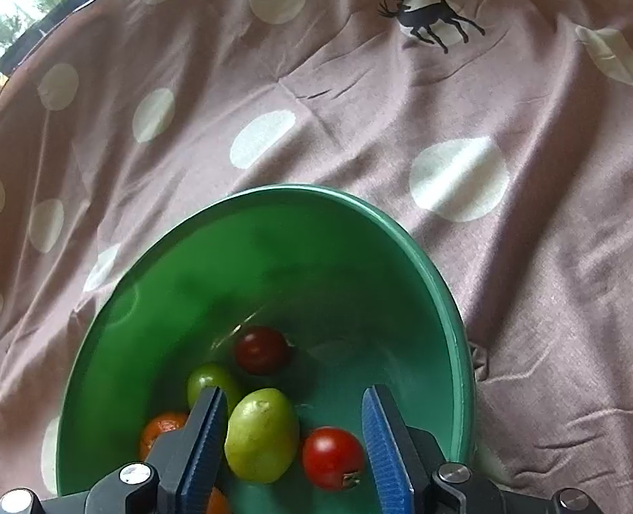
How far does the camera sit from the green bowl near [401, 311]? around 185 mm
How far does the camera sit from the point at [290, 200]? around 183 mm
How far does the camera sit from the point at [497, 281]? around 193 mm
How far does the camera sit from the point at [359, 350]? around 204 mm
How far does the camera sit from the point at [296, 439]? around 182 mm
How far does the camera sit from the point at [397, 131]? around 278 mm
